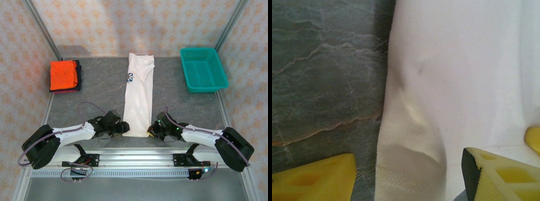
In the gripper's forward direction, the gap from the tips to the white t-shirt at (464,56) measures 4.5 centimetres.
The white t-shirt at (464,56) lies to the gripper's right.
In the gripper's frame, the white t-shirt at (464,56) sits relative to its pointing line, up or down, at 4.0 centimetres up.
